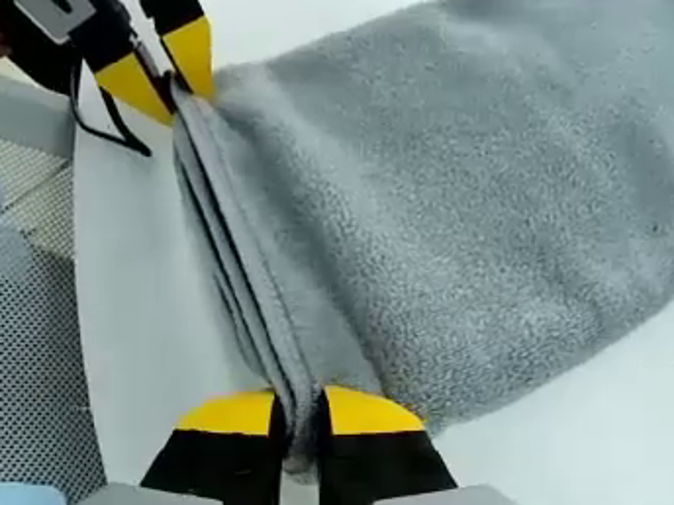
Estimate depth: the towel at 522,171. Use centimeters. Round it.
~16 cm
Tell me: point 561,267 or point 159,320, which is nearer the camera?
point 561,267
depth from camera for point 533,61
Use centimeters. Round it.
~16 cm
Is point 369,384 nearer the camera than point 243,149 is? Reply YES or NO.
YES
Point 418,216 and point 26,132: which of them is farther from the lens?
point 26,132
Quick check: how far is point 561,267 from the towel at 522,171, in centimeters? Round it.
~4 cm
